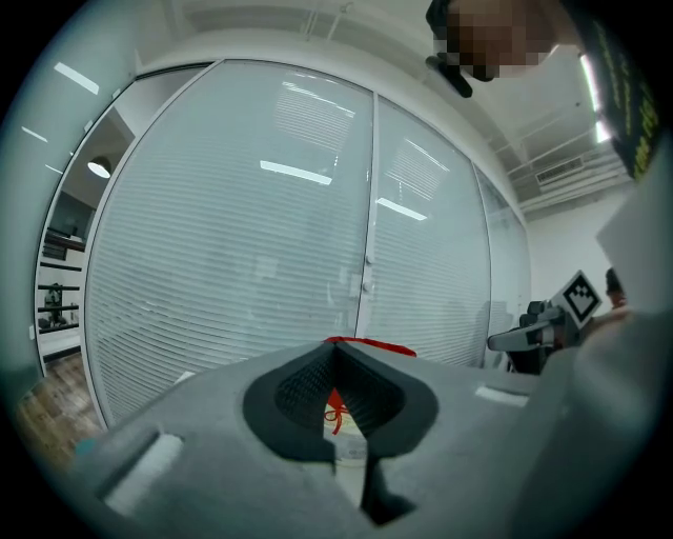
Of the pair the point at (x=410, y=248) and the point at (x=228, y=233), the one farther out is the point at (x=410, y=248).
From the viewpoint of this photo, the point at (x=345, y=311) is 511 mm away.
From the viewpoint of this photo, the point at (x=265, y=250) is 447 mm away.
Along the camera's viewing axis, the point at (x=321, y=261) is 502 mm out.
